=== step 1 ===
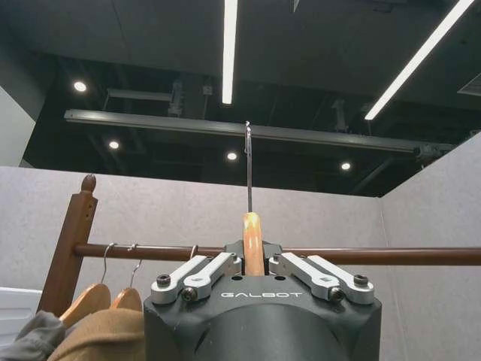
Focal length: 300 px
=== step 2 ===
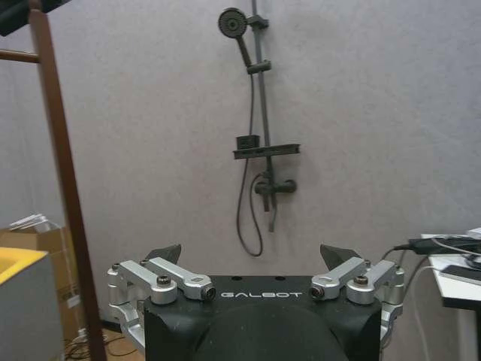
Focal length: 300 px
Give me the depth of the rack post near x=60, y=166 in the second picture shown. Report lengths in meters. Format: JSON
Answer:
{"answer_m": 0.75}
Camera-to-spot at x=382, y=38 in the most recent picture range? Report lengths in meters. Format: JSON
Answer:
{"answer_m": 1.11}
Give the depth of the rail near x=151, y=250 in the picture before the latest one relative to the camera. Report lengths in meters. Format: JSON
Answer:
{"answer_m": 0.49}
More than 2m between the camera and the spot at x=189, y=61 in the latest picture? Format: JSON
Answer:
{"answer": false}
